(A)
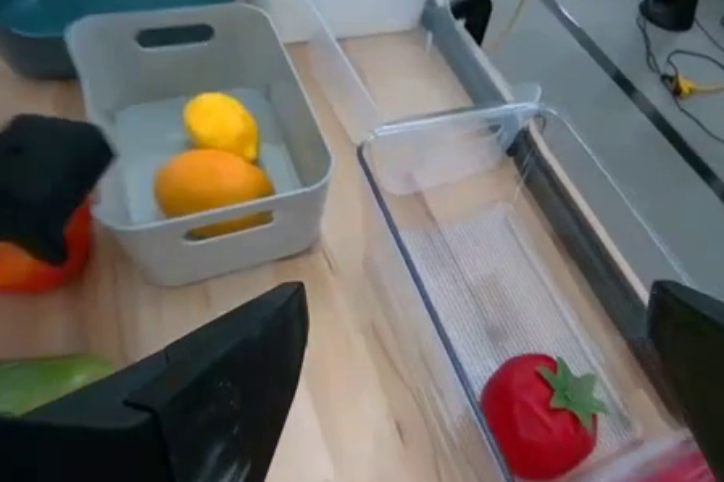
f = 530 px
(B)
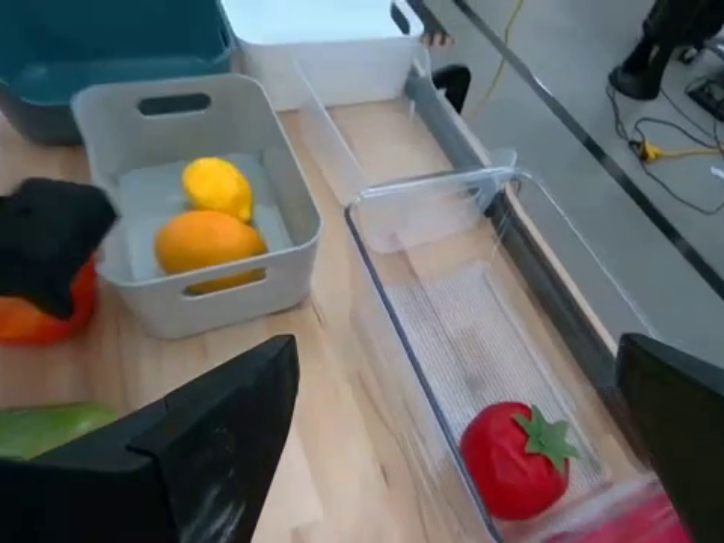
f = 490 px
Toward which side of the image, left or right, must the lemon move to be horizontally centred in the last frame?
right

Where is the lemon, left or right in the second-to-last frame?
left

